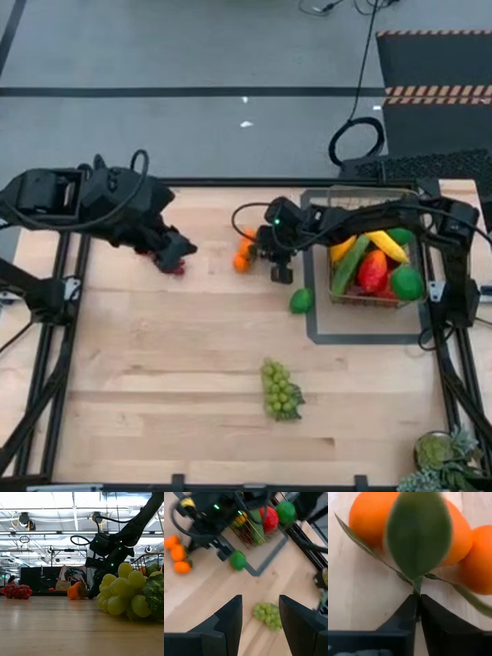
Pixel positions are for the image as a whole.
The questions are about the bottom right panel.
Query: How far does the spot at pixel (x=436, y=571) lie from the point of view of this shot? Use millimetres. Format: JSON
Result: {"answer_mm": 108}
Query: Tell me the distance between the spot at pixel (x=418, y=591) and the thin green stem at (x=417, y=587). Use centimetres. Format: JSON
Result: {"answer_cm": 0.3}
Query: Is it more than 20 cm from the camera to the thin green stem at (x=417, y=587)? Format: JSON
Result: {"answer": false}
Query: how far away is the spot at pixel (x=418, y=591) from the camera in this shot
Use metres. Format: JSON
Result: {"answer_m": 0.102}
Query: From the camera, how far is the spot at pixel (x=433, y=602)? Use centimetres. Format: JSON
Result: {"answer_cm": 9.1}
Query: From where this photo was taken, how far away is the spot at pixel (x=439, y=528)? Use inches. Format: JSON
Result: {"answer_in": 2.9}
